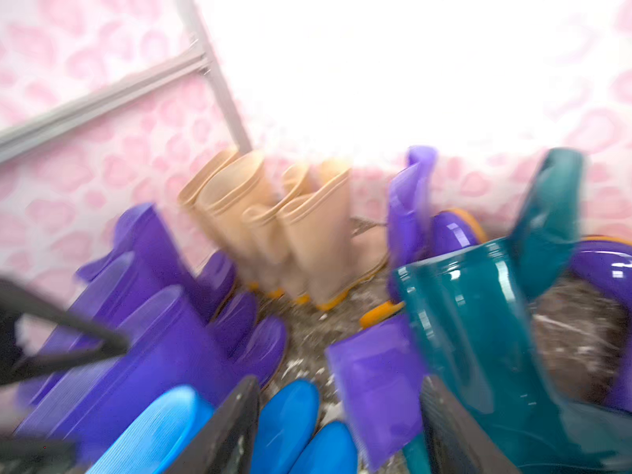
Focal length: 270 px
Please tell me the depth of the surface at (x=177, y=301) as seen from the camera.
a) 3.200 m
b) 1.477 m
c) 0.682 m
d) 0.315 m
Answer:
d) 0.315 m
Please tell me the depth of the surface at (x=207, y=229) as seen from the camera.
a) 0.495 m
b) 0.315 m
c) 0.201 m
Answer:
a) 0.495 m
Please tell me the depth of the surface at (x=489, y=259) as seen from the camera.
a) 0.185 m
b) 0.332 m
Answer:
b) 0.332 m
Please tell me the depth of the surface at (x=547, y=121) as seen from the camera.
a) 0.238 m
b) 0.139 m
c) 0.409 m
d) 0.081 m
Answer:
c) 0.409 m
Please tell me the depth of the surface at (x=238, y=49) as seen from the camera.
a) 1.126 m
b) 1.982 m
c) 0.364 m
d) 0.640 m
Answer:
d) 0.640 m
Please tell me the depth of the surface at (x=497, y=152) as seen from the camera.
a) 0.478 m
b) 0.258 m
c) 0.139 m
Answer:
a) 0.478 m
